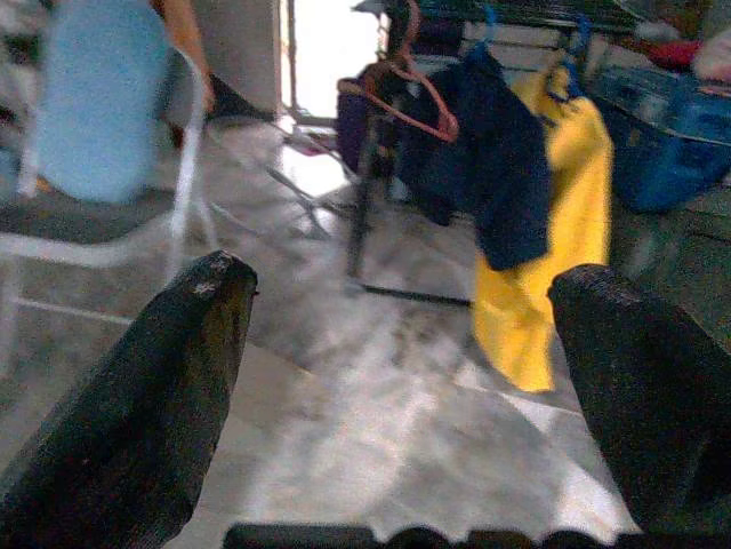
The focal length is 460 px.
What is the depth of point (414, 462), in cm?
90.0
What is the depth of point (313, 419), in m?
0.97
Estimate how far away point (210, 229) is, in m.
1.07
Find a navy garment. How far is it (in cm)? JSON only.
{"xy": [500, 199], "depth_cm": 74.7}
